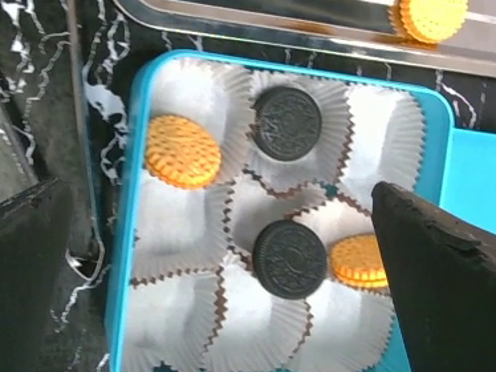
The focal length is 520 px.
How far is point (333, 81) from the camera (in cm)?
31.8
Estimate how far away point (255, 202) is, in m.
0.307
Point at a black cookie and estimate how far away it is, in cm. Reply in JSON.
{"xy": [289, 255], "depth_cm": 30.3}
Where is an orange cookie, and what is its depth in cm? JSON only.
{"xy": [183, 156], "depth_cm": 28.6}
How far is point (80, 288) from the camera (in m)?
0.306
